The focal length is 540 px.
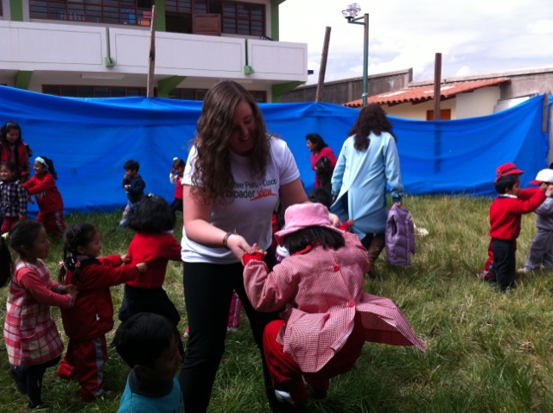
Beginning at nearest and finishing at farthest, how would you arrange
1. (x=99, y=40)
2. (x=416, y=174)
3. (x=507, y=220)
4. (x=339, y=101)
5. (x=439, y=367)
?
(x=439, y=367)
(x=507, y=220)
(x=416, y=174)
(x=99, y=40)
(x=339, y=101)

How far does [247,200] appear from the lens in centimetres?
236

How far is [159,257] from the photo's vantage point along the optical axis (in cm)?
336

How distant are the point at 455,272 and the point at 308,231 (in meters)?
3.35

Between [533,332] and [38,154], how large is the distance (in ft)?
20.6

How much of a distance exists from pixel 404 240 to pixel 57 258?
3.66 m

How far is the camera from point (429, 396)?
2.90m

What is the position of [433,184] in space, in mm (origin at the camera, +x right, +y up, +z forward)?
(3046, 428, 10500)

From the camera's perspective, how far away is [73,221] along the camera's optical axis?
7.33 metres

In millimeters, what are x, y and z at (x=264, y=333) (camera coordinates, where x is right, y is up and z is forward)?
(-55, -598, 2535)

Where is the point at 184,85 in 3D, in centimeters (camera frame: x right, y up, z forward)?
(-310, 408, 1819)

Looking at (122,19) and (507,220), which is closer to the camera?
(507,220)

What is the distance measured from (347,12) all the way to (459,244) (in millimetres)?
7571

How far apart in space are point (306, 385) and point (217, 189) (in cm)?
117

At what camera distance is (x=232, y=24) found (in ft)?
64.8

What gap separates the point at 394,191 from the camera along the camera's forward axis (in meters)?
4.94

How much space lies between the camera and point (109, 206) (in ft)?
26.1

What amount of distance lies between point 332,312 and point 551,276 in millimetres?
3366

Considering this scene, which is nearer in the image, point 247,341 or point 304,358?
point 304,358

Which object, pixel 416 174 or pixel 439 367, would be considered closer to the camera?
pixel 439 367

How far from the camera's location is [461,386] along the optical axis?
2.96 metres

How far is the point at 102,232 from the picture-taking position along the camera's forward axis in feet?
22.5

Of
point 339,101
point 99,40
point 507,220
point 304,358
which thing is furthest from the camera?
point 339,101
